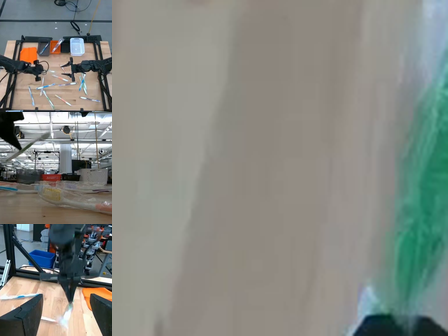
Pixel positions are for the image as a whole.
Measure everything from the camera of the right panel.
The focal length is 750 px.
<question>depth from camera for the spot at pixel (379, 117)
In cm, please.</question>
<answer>~26.1cm</answer>
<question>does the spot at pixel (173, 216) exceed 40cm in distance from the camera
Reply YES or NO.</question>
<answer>NO</answer>
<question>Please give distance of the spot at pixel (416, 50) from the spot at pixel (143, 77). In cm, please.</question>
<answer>~10.2cm</answer>
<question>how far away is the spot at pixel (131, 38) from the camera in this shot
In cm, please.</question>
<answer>~29.5cm</answer>
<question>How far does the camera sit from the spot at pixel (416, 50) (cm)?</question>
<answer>~26.7cm</answer>
